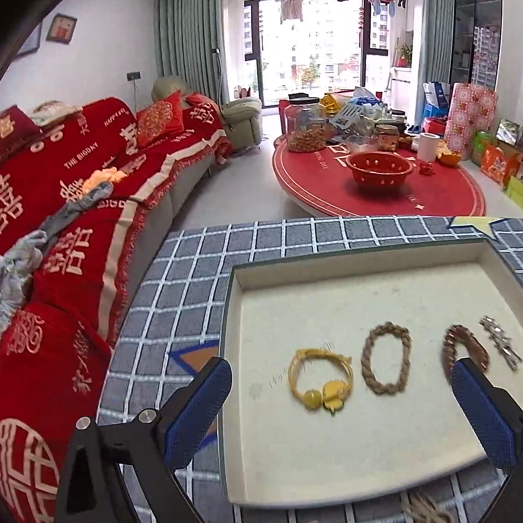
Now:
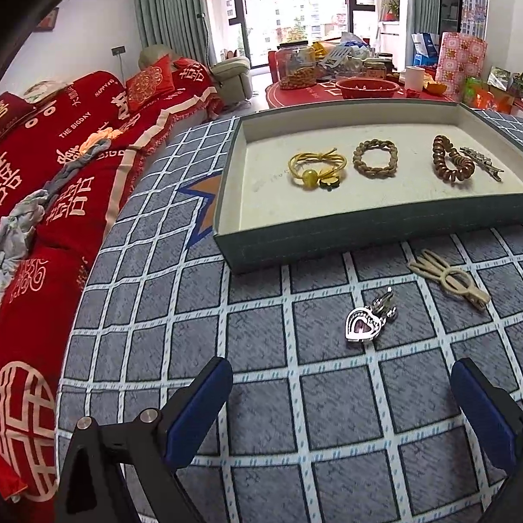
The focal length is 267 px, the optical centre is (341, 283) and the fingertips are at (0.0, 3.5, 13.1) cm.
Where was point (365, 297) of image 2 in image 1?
out of view
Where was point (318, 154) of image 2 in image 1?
[322, 351]
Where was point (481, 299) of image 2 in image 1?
out of view
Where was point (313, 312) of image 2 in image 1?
out of view
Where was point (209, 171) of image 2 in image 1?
[201, 336]
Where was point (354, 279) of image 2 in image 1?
[351, 520]
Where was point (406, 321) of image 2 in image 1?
out of view
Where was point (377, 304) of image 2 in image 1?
out of view
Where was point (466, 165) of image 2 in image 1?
[482, 360]
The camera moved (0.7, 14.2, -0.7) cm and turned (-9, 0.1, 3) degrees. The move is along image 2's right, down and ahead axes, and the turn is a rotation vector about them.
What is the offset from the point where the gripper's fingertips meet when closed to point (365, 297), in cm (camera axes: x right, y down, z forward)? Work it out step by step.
In image 1: out of view, so can't triangulate
Depth by eye ≈ 15.1 cm
Right of the camera = (x - centre x) * depth / focal length = (365 - 341) * 15.1 / 267 = 1.4 cm
Down from the camera = (y - centre y) * depth / focal length = (297 - 283) * 15.1 / 267 = 0.8 cm
From the fingertips = (right, down, depth) - fingertips = (1.4, 0.8, 15.1) - (0.0, 3.5, 13.1) = (1.4, -2.7, 2.0) cm
Between the fingers? no
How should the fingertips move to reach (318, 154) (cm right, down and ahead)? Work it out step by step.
In image 1: (322, 351)
Lens distortion: too large to triangulate
Depth by eye ≈ 22.6 cm
Right of the camera ≈ -2.2 cm
Down from the camera ≈ -11.9 cm
From the fingertips = (right, down, depth) - fingertips = (-2.2, -11.9, 22.6) - (0.0, 3.5, 13.1) = (-2.2, -15.4, 9.5) cm
Between the fingers? no
